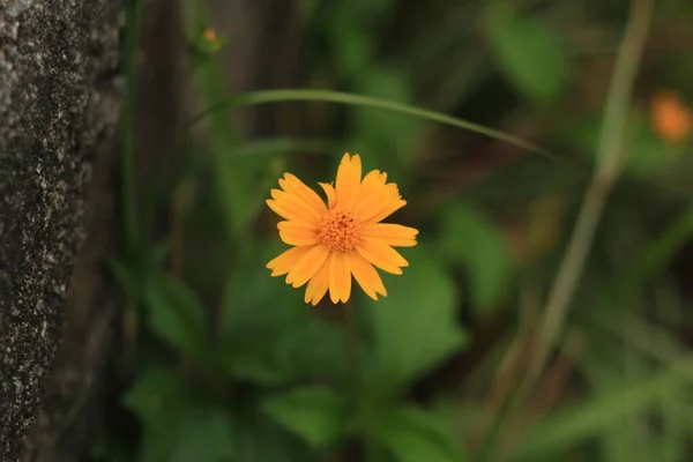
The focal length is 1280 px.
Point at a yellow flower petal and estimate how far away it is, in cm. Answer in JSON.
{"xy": [348, 180], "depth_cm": 22.1}
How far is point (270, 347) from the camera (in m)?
0.27
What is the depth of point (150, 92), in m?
0.29
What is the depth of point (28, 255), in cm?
20.7
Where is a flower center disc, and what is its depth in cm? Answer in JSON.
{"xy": [338, 231], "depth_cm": 22.2}
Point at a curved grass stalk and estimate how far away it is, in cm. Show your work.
Position in the image: (359, 103)
Edges: (193, 117), (553, 155)
Size in pixels = sqrt((553 - 193)**2 + (155 - 117)**2) = 362 px
True size ~ 6.8 cm
Depth = focal length * true size / size in pixels = 1280 * 6.8 / 362 = 24.0 cm
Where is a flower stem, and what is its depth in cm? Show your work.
Position in the image: (352, 344)
Edges: (347, 303), (358, 389)
Size in pixels = sqrt((358 - 347)**2 + (389 - 303)**2) = 87 px
True size ~ 1.8 cm
Depth = focal length * true size / size in pixels = 1280 * 1.8 / 87 = 26.5 cm
